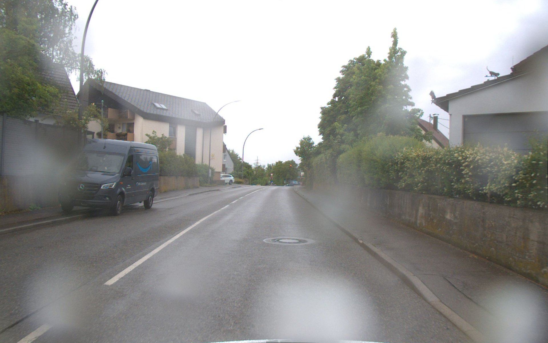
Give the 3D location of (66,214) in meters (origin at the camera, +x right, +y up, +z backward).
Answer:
(-7.09, -1.45, -15.40)

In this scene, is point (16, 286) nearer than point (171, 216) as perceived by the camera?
Yes

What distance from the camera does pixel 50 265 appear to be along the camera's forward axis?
24.5 ft

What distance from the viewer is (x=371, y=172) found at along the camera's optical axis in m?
16.5

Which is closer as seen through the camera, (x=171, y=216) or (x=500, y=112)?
(x=500, y=112)

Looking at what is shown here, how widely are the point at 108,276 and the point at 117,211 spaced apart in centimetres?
961

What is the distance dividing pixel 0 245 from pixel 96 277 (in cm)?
422

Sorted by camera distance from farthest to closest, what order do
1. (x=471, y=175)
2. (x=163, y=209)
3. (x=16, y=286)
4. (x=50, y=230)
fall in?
1. (x=163, y=209)
2. (x=50, y=230)
3. (x=471, y=175)
4. (x=16, y=286)

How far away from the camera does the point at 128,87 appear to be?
57.8m

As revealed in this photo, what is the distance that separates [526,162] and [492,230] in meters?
1.51

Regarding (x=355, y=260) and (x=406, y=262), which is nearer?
(x=406, y=262)

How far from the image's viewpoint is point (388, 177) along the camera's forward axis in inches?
572

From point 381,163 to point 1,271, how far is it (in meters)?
11.1

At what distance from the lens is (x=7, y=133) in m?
14.4

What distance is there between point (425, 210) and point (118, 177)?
10.4m

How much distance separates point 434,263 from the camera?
7277mm

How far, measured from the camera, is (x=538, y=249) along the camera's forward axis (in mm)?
6384

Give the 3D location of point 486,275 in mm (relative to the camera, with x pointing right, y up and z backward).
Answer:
(2944, -1436, -6520)

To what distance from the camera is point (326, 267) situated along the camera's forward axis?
754 centimetres

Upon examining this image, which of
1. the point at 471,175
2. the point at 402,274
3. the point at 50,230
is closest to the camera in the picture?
the point at 402,274

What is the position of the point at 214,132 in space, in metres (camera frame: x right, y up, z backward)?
(-8.97, 4.81, -64.54)

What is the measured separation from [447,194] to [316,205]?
10.3 m

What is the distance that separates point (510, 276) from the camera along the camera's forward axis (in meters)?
6.47
